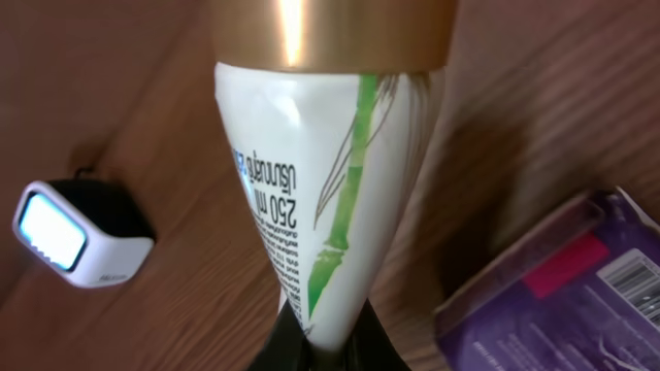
Prompt: what is distance of the spot at pixel <351, 250> to the camera
Response: 0.061 m

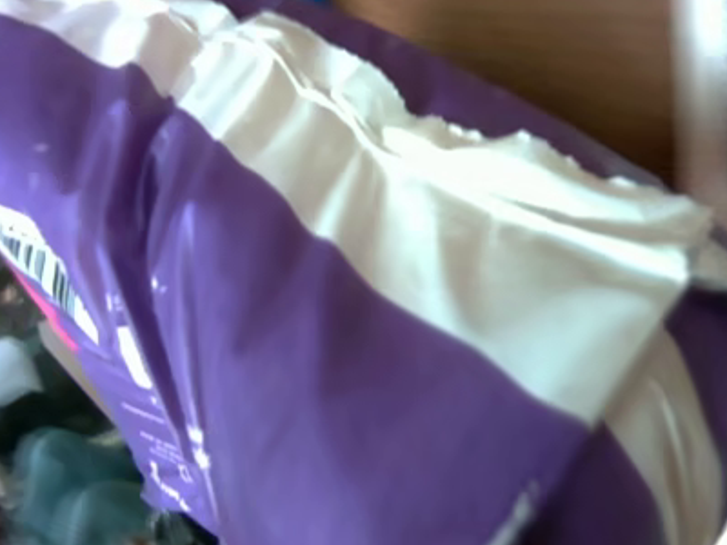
Prompt: what is distance of the spot at pixel <584, 117> to the camera
Response: 0.155 m

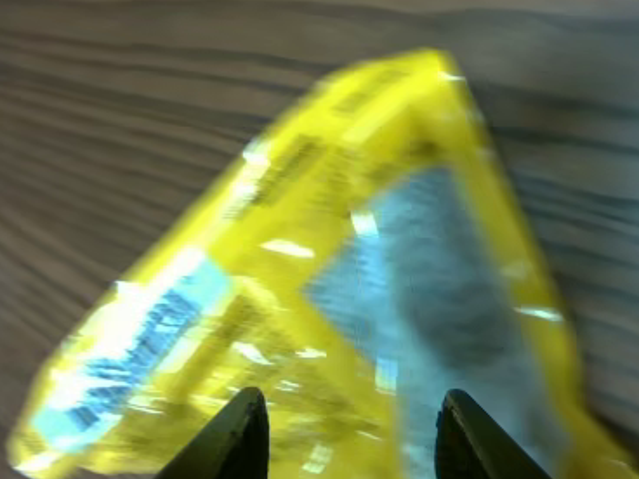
Prompt: what is distance of the spot at pixel <141, 318> to the camera
Response: 0.126 m

